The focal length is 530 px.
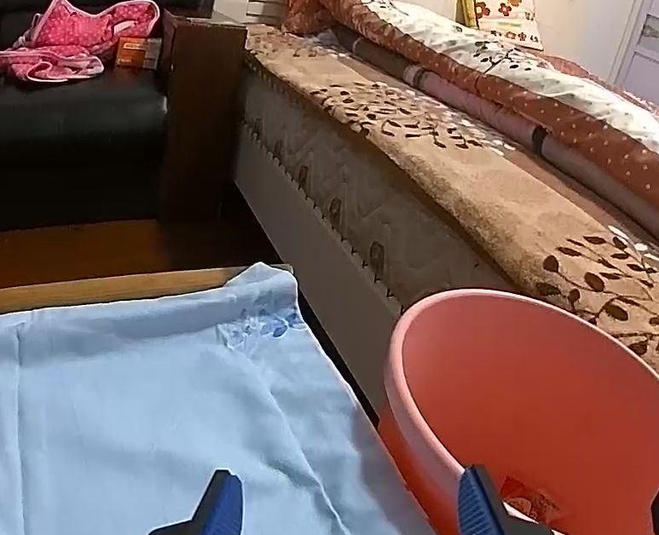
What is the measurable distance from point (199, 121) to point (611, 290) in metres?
1.090

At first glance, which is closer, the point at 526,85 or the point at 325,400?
the point at 325,400

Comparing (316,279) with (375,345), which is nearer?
(375,345)

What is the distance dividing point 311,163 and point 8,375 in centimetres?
78.0

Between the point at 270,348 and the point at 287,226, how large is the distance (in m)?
0.801

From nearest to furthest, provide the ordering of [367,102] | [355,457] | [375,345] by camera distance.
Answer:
[355,457]
[375,345]
[367,102]

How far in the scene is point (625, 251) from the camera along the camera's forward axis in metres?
0.535

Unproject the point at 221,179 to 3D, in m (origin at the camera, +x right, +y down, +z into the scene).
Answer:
(-0.291, -0.243, 1.391)

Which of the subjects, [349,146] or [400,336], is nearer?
[400,336]

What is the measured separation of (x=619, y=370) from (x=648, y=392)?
0.097 ft

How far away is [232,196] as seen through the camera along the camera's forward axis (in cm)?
143.8

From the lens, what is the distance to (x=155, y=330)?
0.977ft

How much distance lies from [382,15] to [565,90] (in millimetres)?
657

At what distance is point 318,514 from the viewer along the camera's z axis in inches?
8.77

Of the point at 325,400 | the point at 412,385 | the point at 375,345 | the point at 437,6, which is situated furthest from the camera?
the point at 437,6

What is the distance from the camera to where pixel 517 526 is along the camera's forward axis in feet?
0.281

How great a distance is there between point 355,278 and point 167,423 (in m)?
0.610

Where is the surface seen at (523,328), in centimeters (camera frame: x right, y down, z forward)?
(14.4, 4.2, 36.8)

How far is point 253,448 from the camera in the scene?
24.9 centimetres

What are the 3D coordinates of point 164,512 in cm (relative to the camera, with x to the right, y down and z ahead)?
(-7.6, 10.8, 20.9)

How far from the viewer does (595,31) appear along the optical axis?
2.410 m

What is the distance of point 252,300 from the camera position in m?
0.320

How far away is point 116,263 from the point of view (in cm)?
117.7
